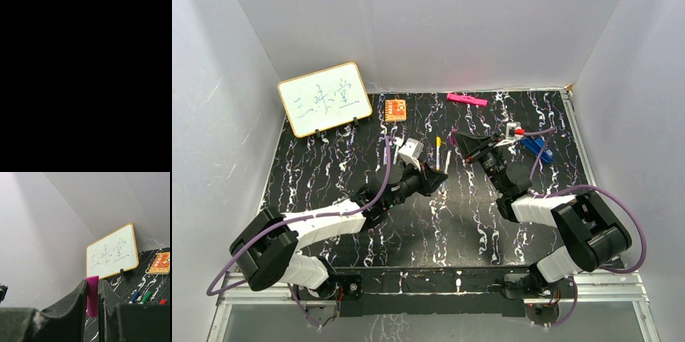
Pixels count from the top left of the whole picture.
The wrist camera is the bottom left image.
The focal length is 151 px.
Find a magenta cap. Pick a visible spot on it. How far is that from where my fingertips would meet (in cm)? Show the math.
Where the fingertips would meet: pixel (93, 282), depth: about 14.9 cm
Magenta cap: pixel (92, 303), depth: about 14.7 cm
Forward = object depth - fingertip depth = 14.7 - 14.9 = -0.2 cm
Right of the fingertips: about -0.1 cm
Down from the fingertips: about 2.1 cm
Total distance = sqrt(forward^2 + right^2 + down^2) = sqrt((-0.2)^2 + (-0.1)^2 + 2.1^2) = 2.1 cm
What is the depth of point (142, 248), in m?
0.696
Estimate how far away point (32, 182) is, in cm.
74.2
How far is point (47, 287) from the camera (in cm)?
76.0
